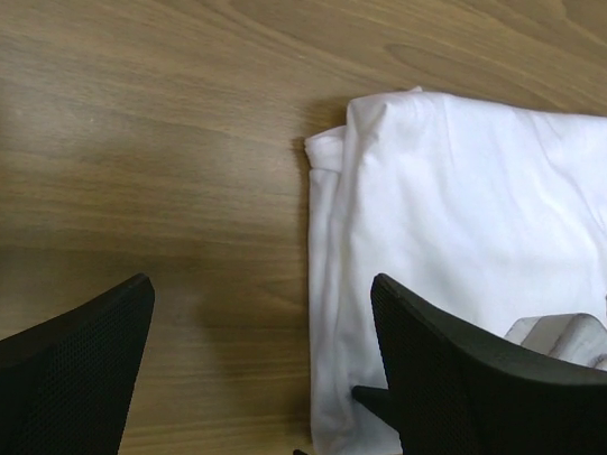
Measure the sideways offset of the white cloth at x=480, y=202 from the jaws.
A) right 13.2cm
B) left 13.2cm
Answer: A
How far must the jaws travel forward to reach the level of the white cloth?
A) 15.7cm
B) 10.6cm
Answer: B
